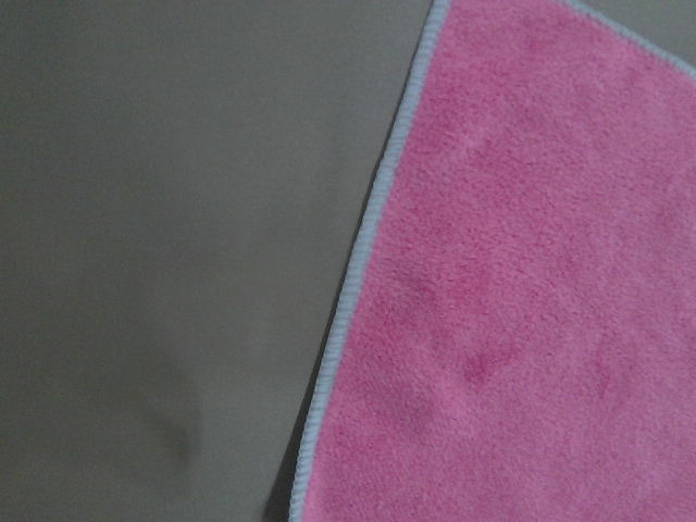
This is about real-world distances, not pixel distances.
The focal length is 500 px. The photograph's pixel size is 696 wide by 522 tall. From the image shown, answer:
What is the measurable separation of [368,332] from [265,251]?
48 millimetres

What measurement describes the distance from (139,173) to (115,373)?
65 millimetres

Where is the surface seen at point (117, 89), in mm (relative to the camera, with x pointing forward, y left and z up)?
(159, 73, 55)

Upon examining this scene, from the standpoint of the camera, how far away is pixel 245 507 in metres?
0.176

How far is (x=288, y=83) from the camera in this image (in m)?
0.174

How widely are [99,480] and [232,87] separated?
136 millimetres

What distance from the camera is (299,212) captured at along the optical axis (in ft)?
0.581

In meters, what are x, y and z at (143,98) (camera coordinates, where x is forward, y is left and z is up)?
(0.162, 0.066, 0.053)

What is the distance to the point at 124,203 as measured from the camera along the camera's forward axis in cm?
16.1

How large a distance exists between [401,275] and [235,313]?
2.42 inches

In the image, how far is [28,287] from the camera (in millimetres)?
154

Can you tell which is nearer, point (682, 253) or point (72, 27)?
point (72, 27)

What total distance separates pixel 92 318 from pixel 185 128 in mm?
68

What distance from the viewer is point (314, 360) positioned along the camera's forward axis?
0.181 meters

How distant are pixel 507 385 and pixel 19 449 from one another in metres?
0.173

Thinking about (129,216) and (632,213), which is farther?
(632,213)

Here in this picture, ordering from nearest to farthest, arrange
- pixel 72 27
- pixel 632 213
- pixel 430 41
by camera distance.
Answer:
1. pixel 72 27
2. pixel 430 41
3. pixel 632 213

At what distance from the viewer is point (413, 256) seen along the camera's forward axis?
7.38 inches

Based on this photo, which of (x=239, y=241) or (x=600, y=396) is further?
(x=600, y=396)

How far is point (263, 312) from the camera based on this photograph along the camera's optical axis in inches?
6.88

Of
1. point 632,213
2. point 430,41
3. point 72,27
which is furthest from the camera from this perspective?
point 632,213

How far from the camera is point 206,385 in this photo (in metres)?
0.171

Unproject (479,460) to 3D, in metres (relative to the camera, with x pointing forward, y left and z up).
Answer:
(0.202, -0.053, -0.079)
